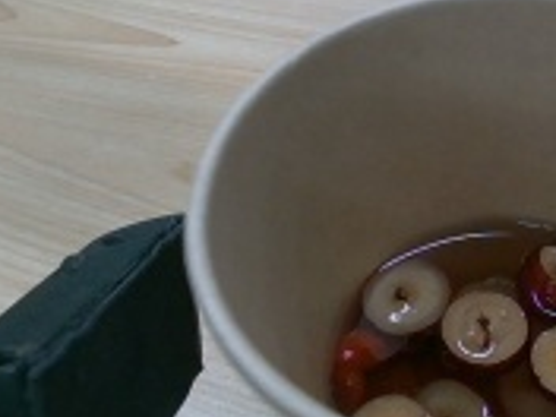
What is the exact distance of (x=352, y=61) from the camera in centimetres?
10.2

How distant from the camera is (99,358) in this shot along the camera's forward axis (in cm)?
7.4

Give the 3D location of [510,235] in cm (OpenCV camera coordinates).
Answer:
(4.6, 0.5, 13.2)

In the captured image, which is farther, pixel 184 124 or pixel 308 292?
pixel 184 124

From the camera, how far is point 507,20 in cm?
9.9

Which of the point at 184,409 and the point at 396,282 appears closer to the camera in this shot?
the point at 396,282

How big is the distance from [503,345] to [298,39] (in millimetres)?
155

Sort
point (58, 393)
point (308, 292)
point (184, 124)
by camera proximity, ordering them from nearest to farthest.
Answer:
point (58, 393) → point (308, 292) → point (184, 124)

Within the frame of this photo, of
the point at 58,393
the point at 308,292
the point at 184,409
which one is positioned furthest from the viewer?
the point at 184,409

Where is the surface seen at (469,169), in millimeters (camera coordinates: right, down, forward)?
(35, -7, 124)

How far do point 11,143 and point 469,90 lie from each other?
0.167m

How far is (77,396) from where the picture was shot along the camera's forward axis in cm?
7.0

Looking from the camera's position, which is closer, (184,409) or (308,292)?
(308,292)

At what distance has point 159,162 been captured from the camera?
0.213 metres

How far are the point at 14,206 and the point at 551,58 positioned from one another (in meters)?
0.163

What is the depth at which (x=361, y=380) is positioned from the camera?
116 mm

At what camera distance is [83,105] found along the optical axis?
0.239 metres

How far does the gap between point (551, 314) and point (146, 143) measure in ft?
0.465

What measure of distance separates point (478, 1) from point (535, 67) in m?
0.015

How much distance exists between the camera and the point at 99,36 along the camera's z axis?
0.265 m

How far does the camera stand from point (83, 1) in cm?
28.2

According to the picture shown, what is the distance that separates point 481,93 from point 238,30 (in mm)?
154

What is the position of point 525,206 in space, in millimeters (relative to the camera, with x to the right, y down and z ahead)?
(49, 0, 129)
